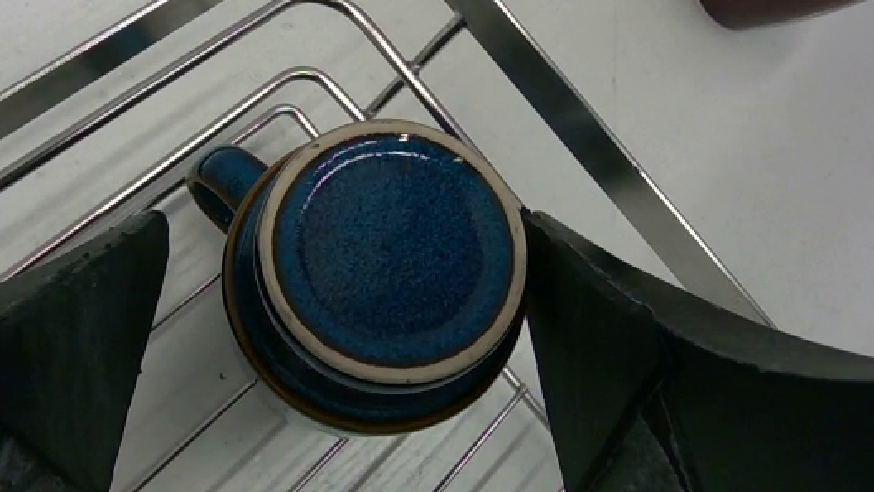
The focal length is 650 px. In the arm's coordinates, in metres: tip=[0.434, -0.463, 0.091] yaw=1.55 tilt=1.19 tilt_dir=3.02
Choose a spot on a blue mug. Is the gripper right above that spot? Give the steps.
Blue mug: pixel (373, 270)
Where the gripper would land: (335, 259)
Offset right in the image ≈ -0.002 m
Offset up in the image ≈ -0.008 m
Image right, in the arm's axes = (cos(yaw), sin(yaw)) = (cos(1.55), sin(1.55)) = (0.021, 1.000)
Image up, in the arm's axes = (-sin(yaw), cos(yaw)) = (-1.000, 0.021)
Move = offset right * image right + offset up * image up = -0.002 * (0.021, 1.000) + (-0.008) * (-1.000, 0.021) = (0.008, -0.002) m
New position = tip + move = (0.434, -0.463) + (0.008, -0.002) = (0.442, -0.465) m
Length of the move = sqrt(0.008^2 + (-0.002)^2) = 0.008 m
Lined up (within 0.02 m)? 0.008 < 0.02, so yes
